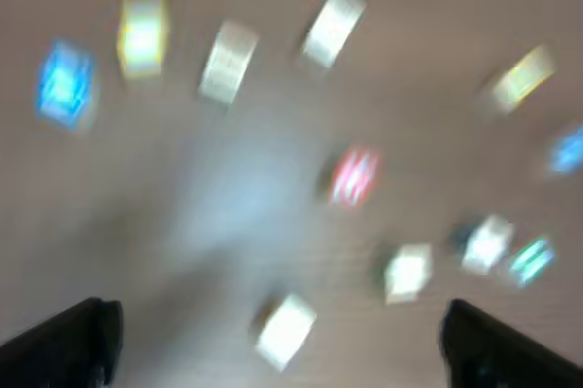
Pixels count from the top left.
What distance lies between the blue-faced cube at (67, 66) and the tips of the gripper?
Answer: 9.3 in
